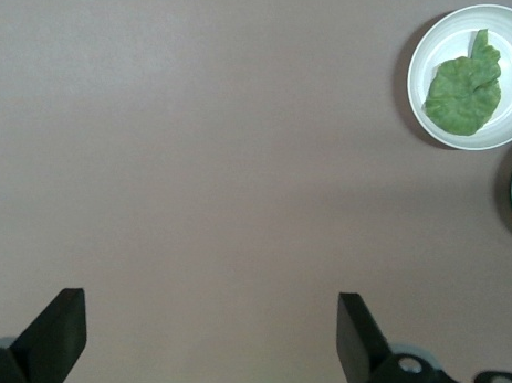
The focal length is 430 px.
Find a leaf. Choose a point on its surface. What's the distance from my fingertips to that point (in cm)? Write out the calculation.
Where the fingertips would meet: at (212, 313), depth ≈ 16.4 cm
Leaf: at (462, 102), depth ≈ 59.6 cm
Ahead = object depth - fingertip depth = 59.6 - 16.4 = 43.2 cm
Right of the fingertips ≈ 32.3 cm
Down from the fingertips ≈ -13.1 cm
Distance = √(ahead² + right² + down²) = √(43.2² + 32.3² + (-13.1)²) = 55.5 cm
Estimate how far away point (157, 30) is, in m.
0.610
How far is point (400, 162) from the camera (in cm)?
63.0
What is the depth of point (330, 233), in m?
0.650
